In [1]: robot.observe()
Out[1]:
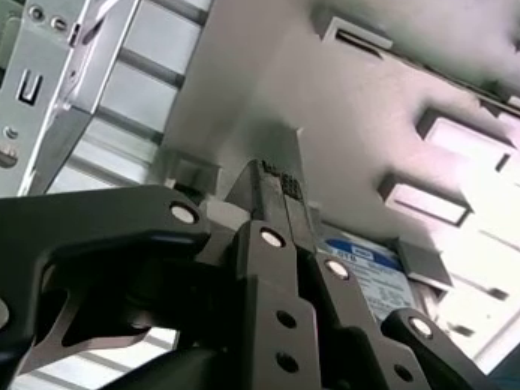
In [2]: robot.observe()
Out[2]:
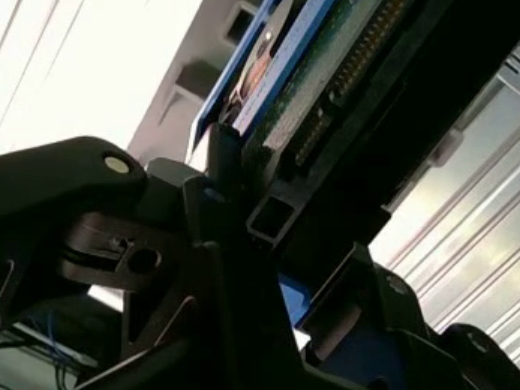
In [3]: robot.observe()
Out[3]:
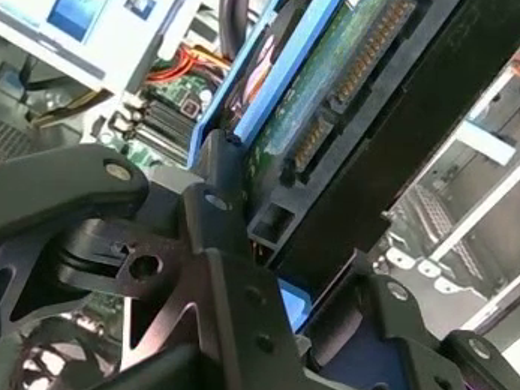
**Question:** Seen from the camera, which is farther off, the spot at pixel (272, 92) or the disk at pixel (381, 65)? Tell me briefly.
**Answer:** It would be the spot at pixel (272, 92).

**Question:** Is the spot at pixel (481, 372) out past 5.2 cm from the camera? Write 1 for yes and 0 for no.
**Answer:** 1

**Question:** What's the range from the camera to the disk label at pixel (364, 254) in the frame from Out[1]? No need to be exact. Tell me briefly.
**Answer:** Its depth is about 38 cm.

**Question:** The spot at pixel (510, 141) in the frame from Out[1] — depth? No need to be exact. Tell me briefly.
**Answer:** Its depth is about 37 cm.

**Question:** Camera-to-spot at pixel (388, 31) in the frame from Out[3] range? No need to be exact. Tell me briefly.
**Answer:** It's 12 cm away.

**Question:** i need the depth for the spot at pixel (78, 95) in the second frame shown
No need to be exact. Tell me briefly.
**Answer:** Around 45 cm.

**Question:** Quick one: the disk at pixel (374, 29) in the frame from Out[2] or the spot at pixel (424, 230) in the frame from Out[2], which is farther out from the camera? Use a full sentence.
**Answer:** The spot at pixel (424, 230) in the frame from Out[2] is the more distant one.

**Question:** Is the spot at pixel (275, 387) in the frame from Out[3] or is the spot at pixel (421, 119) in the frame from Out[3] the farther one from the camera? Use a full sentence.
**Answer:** The spot at pixel (421, 119) in the frame from Out[3] is more distant.

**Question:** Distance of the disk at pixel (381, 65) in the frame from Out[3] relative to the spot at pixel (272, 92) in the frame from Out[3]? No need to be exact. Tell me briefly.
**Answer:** approx 4 cm

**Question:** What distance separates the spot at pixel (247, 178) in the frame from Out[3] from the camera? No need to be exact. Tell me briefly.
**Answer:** Roughly 15 cm.

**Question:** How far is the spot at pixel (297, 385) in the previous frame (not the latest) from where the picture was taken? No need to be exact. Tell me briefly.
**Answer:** Its depth is about 8 cm.

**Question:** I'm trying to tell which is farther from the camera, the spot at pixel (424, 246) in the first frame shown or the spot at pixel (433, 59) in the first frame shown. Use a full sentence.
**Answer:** The spot at pixel (424, 246) in the first frame shown is deeper.

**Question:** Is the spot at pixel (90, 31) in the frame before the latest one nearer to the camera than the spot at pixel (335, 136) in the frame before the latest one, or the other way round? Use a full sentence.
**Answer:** It looks like the spot at pixel (335, 136) in the frame before the latest one is nearer.

